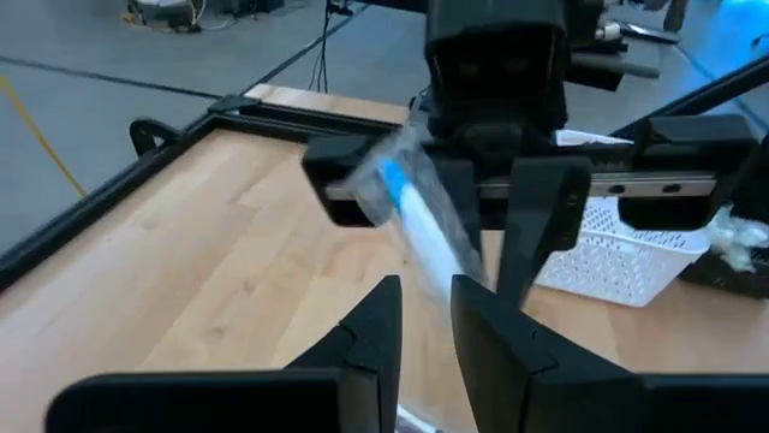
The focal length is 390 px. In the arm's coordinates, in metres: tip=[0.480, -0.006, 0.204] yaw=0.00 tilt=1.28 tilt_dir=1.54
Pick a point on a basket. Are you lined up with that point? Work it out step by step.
Basket: pixel (623, 264)
Where the gripper would land if lowered straight down: below the image
Offset right in the image ≈ 0.203 m
Offset up in the image ≈ 0.168 m
Image right, in the arm's axes = (cos(yaw), sin(yaw)) = (cos(0.00), sin(0.00)) = (1.000, 0.000)
Image up, in the arm's axes = (-sin(yaw), cos(yaw)) = (0.000, 1.000)
Move = offset right × image right + offset up × image up = 0.203 × (1.000, 0.000) + 0.168 × (0.000, 1.000) = (0.203, 0.168) m
Target = tip + move = (0.480, -0.006) + (0.203, 0.168) = (0.683, 0.162) m
Length of the move = √(0.203² + 0.168²) = 0.264 m
Lined up (within 0.02 m)? 0.264 ≥ 0.02, so no
